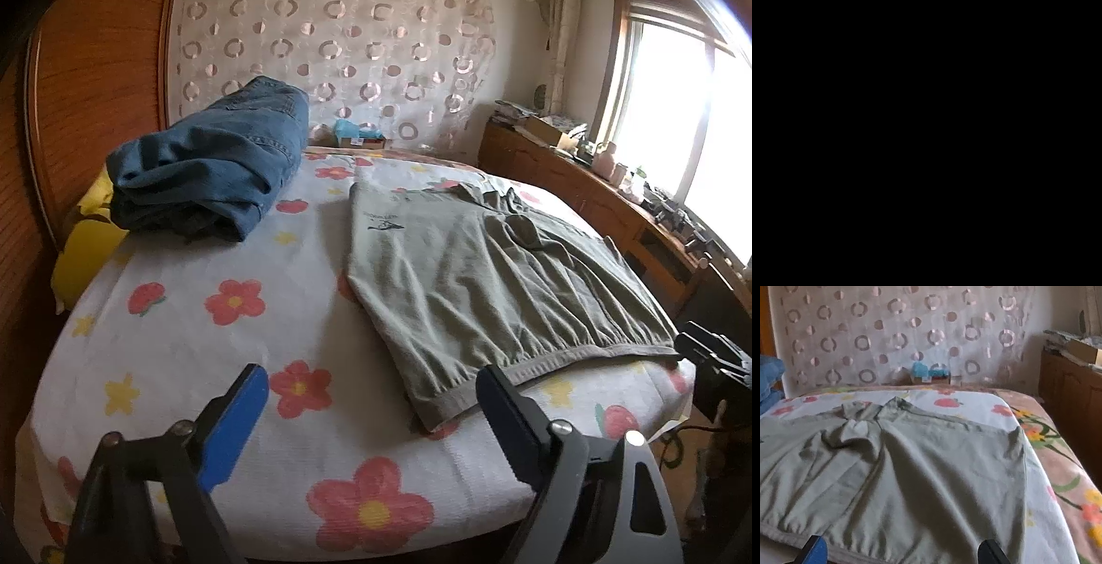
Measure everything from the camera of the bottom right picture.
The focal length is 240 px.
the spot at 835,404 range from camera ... 45 cm.
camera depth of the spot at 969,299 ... 184 cm.
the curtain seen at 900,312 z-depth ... 192 cm.
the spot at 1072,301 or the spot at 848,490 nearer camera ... The spot at 848,490.
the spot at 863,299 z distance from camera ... 185 cm.
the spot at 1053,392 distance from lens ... 184 cm.
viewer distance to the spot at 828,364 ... 207 cm.
